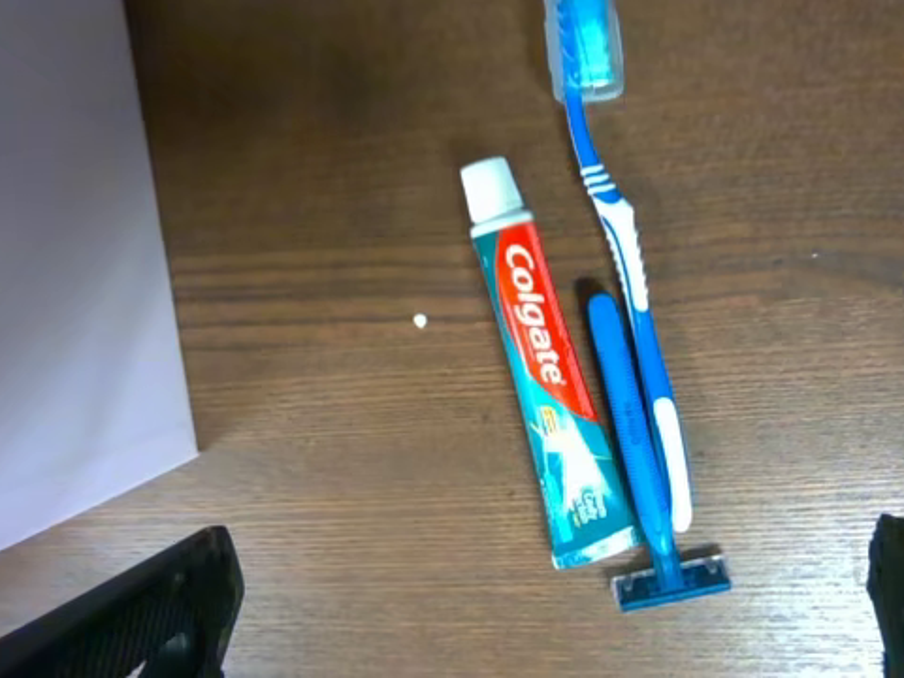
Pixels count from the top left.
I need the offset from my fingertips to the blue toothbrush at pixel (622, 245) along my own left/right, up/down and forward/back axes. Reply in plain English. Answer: Move the gripper 30 mm right, 14 mm up and 127 mm forward.
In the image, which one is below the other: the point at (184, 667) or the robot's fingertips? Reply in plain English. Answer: The point at (184, 667) appears below the robot's fingertips in the image.
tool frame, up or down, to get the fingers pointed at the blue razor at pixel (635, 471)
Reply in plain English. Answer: To aim directly at the blue razor at pixel (635, 471), the end effector must shift, in its own frame, down.
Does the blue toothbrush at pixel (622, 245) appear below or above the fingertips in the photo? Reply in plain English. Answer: In the photo, the blue toothbrush at pixel (622, 245) is above the fingertips.
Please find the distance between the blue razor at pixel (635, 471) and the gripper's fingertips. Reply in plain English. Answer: I estimate 123 mm.
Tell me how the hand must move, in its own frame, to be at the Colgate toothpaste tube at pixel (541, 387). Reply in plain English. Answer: In the end effector's own frame, reaching the Colgate toothpaste tube at pixel (541, 387) takes a move of 3 mm right, 30 mm down and 109 mm forward.
